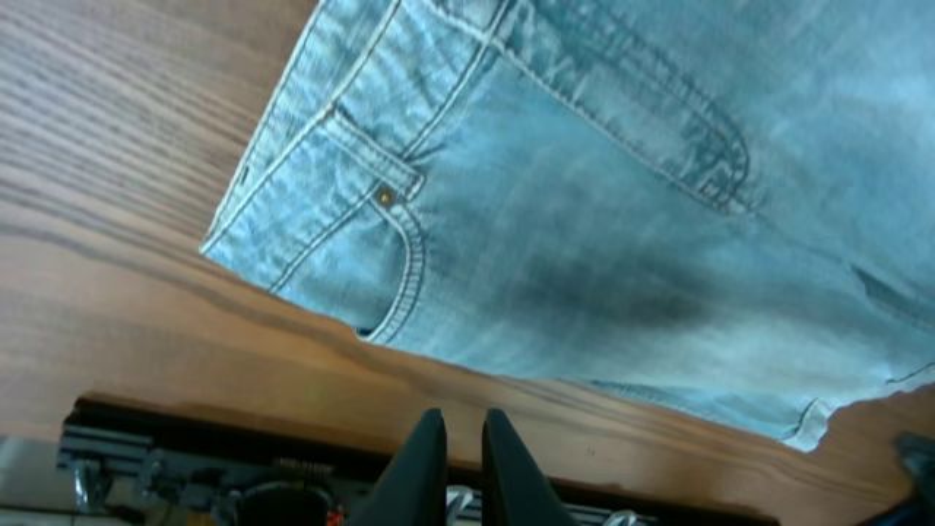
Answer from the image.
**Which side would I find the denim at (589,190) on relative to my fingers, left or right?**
Right.

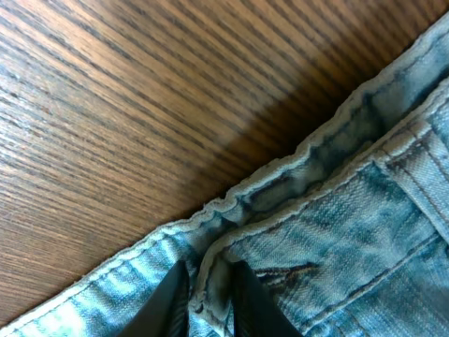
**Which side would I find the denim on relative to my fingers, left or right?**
Right.

